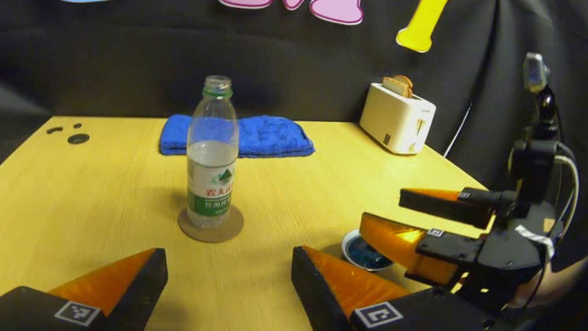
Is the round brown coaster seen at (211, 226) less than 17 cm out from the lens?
No.
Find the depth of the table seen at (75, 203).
Approx. 29.4 cm.
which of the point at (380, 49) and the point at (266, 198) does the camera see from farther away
The point at (380, 49).
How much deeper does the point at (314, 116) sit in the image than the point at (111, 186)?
Approx. 34.7 cm.
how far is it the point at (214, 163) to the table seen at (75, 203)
Approx. 24.5 cm.
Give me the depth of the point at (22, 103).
Approx. 35.1 cm.
